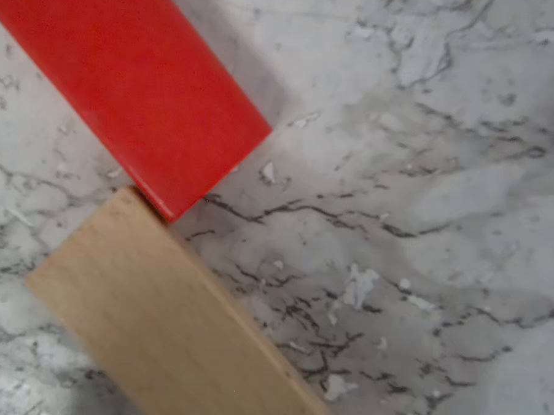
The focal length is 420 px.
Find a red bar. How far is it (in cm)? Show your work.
Pixel: (120, 46)
Endpoints: (66, 99), (177, 7)
Size in the image = √((177 - 66)² + (99 - 7)²) = 144 px
Physical size ≈ 2.9 cm
Depth = focal length × physical size / size in the image = 420 × 2.9 / 144 = 8.5 cm
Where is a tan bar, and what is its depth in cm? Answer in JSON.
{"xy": [202, 366], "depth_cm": 8.9}
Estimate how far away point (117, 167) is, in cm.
10.0
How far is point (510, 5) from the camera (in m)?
0.105
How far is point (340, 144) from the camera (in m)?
0.104
